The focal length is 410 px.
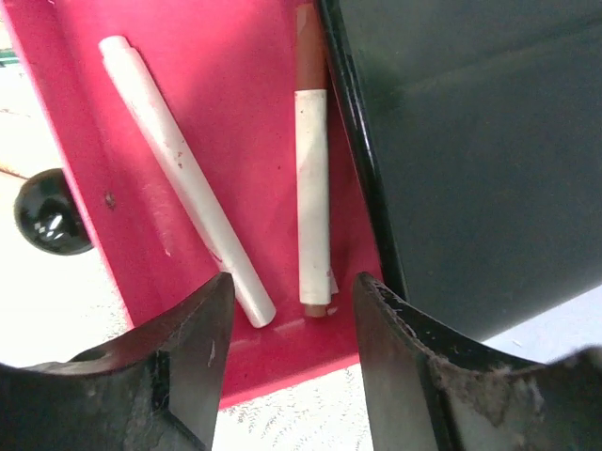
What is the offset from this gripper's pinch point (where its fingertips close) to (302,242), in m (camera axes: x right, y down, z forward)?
(0.004, -0.013, 0.020)

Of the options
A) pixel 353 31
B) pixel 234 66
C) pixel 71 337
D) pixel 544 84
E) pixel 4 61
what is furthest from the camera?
pixel 71 337

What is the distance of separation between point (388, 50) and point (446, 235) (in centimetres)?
6.0

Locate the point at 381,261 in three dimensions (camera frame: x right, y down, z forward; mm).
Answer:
(26, 12, 131)

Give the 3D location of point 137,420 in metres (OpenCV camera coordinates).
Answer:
(-0.024, 0.029, 0.060)

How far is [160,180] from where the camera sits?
0.164 metres

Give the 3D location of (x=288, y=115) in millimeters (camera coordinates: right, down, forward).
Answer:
(-5, -46, 169)

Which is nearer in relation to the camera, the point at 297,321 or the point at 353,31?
the point at 353,31

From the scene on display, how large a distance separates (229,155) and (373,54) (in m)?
0.076

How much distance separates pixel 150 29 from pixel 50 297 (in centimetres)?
20.3

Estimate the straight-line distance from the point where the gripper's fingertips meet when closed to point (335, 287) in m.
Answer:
0.035

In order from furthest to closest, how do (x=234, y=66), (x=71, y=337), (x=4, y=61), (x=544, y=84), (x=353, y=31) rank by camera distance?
(x=71, y=337) → (x=4, y=61) → (x=234, y=66) → (x=544, y=84) → (x=353, y=31)

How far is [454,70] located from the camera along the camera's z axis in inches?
4.85

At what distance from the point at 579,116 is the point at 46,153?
283 millimetres

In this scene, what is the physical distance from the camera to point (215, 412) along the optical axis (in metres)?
0.113

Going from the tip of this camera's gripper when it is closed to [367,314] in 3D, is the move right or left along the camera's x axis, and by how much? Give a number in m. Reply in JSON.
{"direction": "right", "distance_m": 0.022}

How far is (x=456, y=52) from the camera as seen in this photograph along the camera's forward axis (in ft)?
0.402

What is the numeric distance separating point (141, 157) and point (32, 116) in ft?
0.470

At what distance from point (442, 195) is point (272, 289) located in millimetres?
85

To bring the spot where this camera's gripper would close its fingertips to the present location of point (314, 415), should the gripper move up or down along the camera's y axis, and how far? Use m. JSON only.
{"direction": "down", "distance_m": 0.144}

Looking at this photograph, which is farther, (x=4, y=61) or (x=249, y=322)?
(x=4, y=61)

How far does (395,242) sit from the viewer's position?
127 mm

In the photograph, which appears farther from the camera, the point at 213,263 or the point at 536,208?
the point at 213,263

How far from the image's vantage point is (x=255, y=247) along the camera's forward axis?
176 mm

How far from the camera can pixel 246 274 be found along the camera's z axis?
0.554 ft

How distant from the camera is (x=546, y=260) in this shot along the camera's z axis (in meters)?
0.146

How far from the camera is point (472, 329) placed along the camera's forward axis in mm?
142
